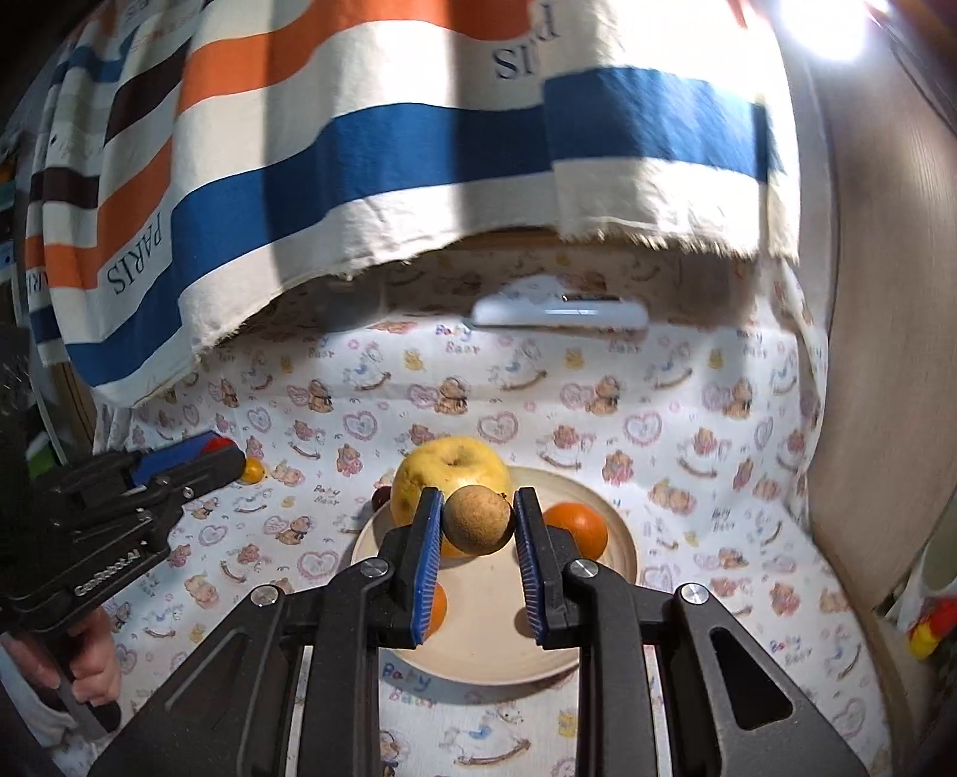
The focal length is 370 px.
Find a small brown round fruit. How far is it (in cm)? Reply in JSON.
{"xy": [477, 519], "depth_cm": 10.6}
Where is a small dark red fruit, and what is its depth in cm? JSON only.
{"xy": [380, 495], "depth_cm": 30.1}
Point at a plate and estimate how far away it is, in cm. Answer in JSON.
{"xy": [622, 541], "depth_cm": 23.4}
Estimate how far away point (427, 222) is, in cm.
23.1
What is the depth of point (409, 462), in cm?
24.6
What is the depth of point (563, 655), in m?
0.170
